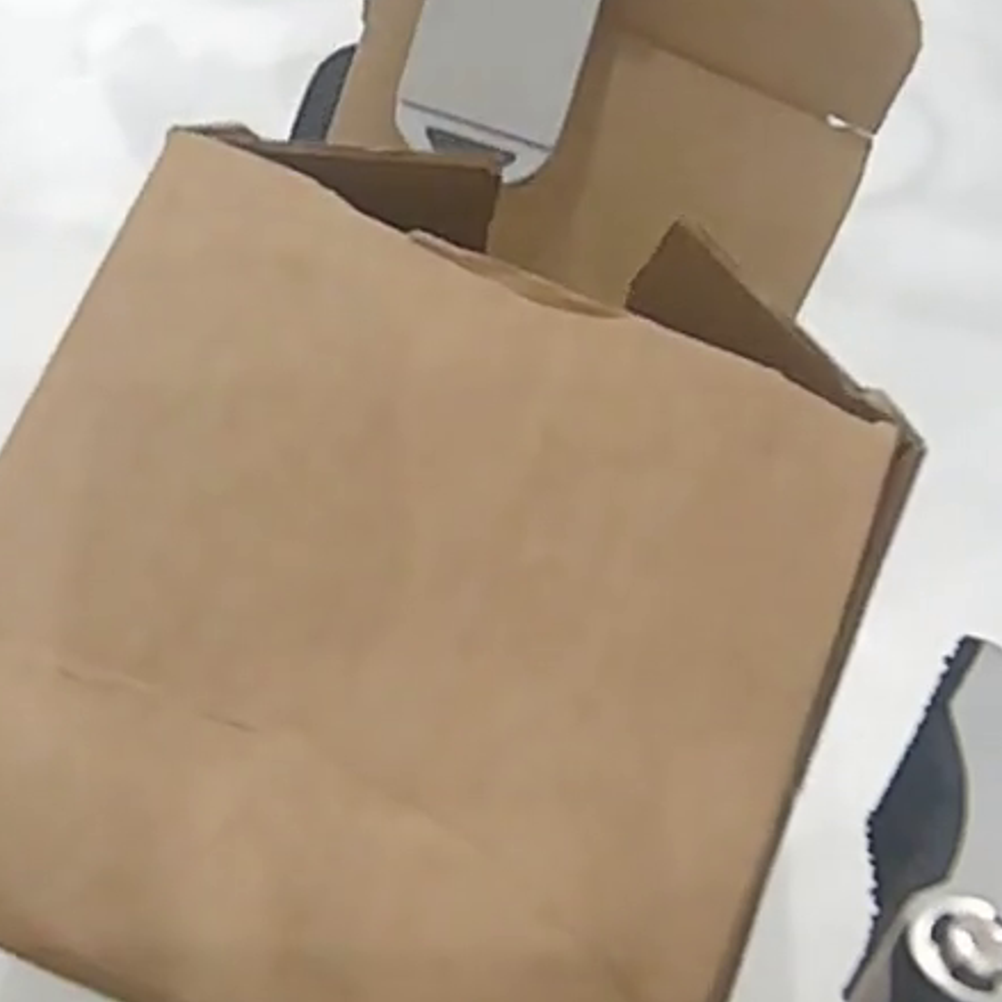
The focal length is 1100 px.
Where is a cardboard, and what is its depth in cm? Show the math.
Position in the image: (368, 665)
Edges: (6, 446), (794, 784)
Span in pixels = √((794 − 6)² + (784 − 446)²) = 857 px
Actual span ≈ 8.0 cm
Depth = focal length × actual span / span in pixels = 1100 × 8.0 / 857 = 10.3 cm
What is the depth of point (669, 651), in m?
0.102
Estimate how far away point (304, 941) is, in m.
0.097
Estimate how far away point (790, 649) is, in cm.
10.3
